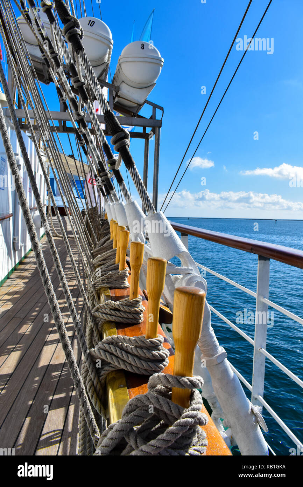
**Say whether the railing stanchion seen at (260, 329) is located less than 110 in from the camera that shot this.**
Yep.

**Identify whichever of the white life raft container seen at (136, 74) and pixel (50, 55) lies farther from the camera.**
The white life raft container seen at (136, 74) is more distant.

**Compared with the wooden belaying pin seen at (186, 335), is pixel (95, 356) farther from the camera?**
Yep.

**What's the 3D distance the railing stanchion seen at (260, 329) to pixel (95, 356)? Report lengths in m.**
Looks like 0.820 m.

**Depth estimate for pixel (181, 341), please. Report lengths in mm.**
548 mm, roughly.

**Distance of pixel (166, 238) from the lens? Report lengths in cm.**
It's about 99.1 cm away.

